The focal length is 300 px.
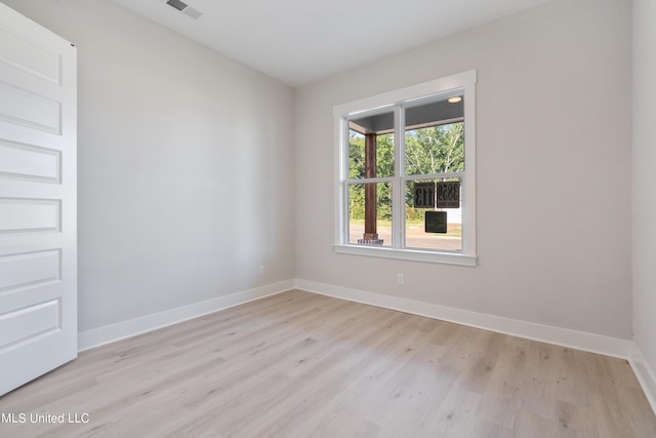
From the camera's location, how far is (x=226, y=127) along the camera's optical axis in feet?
11.9

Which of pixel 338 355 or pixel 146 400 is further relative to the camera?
pixel 338 355

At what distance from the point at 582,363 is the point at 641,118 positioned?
1835 millimetres

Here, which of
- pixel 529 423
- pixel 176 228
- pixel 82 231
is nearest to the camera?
pixel 529 423

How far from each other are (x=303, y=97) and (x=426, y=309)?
3.35 meters

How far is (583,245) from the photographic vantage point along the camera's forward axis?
2.53 meters

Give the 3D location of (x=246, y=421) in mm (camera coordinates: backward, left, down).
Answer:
(-1652, 447, 1109)

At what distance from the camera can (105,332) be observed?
104 inches

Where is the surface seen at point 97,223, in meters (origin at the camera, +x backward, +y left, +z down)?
(-2.61, 2.00, 0.04)

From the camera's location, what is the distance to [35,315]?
2059mm

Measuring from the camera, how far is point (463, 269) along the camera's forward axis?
311 centimetres

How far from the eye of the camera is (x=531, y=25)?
2.73 meters

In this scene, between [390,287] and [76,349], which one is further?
[390,287]

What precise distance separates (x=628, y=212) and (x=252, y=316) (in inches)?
138

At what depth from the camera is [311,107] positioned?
439 cm

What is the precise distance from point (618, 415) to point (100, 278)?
378 cm

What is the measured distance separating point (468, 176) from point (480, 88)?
34.5 inches

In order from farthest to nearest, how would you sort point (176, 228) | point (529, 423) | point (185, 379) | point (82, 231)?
point (176, 228) > point (82, 231) > point (185, 379) > point (529, 423)

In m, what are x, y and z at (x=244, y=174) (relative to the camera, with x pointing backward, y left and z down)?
(-3.85, 1.07, -0.56)

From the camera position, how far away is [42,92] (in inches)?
82.7

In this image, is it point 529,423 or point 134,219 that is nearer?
point 529,423

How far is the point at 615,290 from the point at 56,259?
14.1 feet

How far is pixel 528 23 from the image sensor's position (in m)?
2.74
